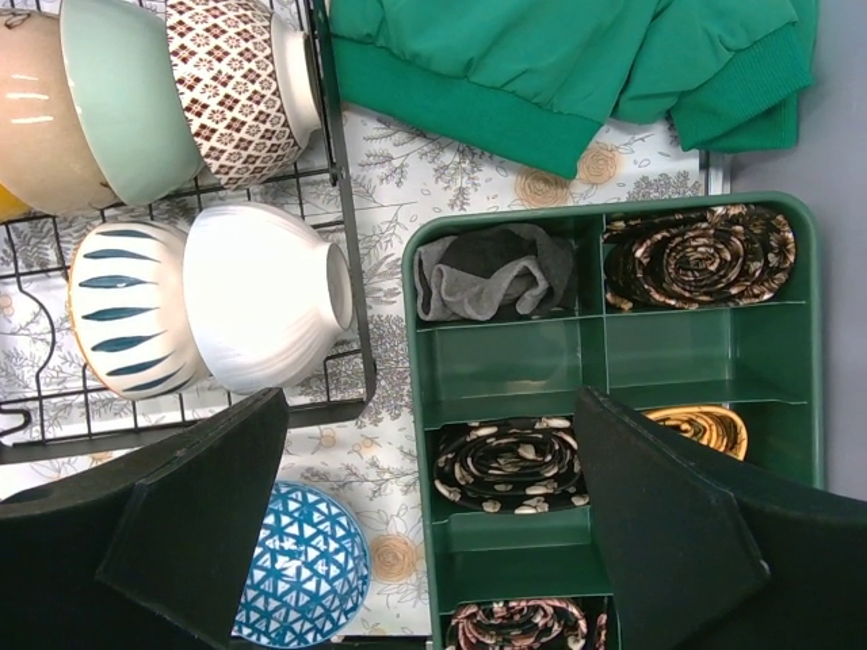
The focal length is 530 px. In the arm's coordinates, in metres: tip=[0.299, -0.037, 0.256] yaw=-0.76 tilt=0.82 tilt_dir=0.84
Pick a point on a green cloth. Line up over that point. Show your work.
Green cloth: at (519, 80)
Going straight down, the gripper lands at: (444, 339)
Error right in the image: about 0.047 m
Error up in the image: about 0.166 m
Image right, in the arm's axes = (cos(yaw), sin(yaw)) = (cos(-0.76), sin(-0.76)) = (0.725, -0.689)
Image up, in the arm's axes = (-sin(yaw), cos(yaw)) = (0.689, 0.725)
Move = error right * image right + error up * image up = 0.047 * (0.725, -0.689) + 0.166 * (0.689, 0.725) = (0.148, 0.088) m
New position = tip + move = (0.299, -0.037) + (0.148, 0.088) = (0.447, 0.051) m
Distance to move = sqrt(0.148^2 + 0.088^2) = 0.172 m
Lined up before moving (within 0.02 m)? 0.172 >= 0.02, so no
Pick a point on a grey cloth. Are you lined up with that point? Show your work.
Grey cloth: at (510, 270)
Going straight down, the gripper lands at: (444, 339)
Error right in the image: about 0.040 m
Error up in the image: about 0.046 m
Image right, in the arm's axes = (cos(yaw), sin(yaw)) = (cos(-0.76), sin(-0.76)) = (0.725, -0.689)
Image up, in the arm's axes = (-sin(yaw), cos(yaw)) = (0.689, 0.725)
Move = error right * image right + error up * image up = 0.040 * (0.725, -0.689) + 0.046 * (0.689, 0.725) = (0.061, 0.006) m
New position = tip + move = (0.299, -0.037) + (0.061, 0.006) = (0.360, -0.031) m
Distance to move = sqrt(0.061^2 + 0.006^2) = 0.061 m
Lined up (within 0.02 m)? 0.061 >= 0.02, so no
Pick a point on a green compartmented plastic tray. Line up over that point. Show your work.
Green compartmented plastic tray: at (751, 359)
Going straight down, the gripper lands at: (444, 339)
Error right in the image: about 0.211 m
Error up in the image: about -0.011 m
Image right, in the arm's axes = (cos(yaw), sin(yaw)) = (cos(-0.76), sin(-0.76)) = (0.725, -0.689)
Image up, in the arm's axes = (-sin(yaw), cos(yaw)) = (0.689, 0.725)
Move = error right * image right + error up * image up = 0.211 * (0.725, -0.689) + (-0.011) * (0.689, 0.725) = (0.145, -0.153) m
New position = tip + move = (0.299, -0.037) + (0.145, -0.153) = (0.444, -0.190) m
Distance to move = sqrt(0.145^2 + (-0.153)^2) = 0.211 m
Lined up before moving (within 0.02 m)? 0.211 >= 0.02, so no
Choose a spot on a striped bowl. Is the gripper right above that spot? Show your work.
Striped bowl: at (128, 312)
Going straight down, the gripper lands at: (444, 339)
Error right in the image: about -0.166 m
Error up in the image: about 0.022 m
Image right, in the arm's axes = (cos(yaw), sin(yaw)) = (cos(-0.76), sin(-0.76)) = (0.725, -0.689)
Image up, in the arm's axes = (-sin(yaw), cos(yaw)) = (0.689, 0.725)
Move = error right * image right + error up * image up = -0.166 * (0.725, -0.689) + 0.022 * (0.689, 0.725) = (-0.105, 0.130) m
New position = tip + move = (0.299, -0.037) + (-0.105, 0.130) = (0.194, 0.093) m
Distance to move = sqrt((-0.105)^2 + 0.130^2) = 0.167 m
Lined up (within 0.02 m)? 0.167 >= 0.02, so no
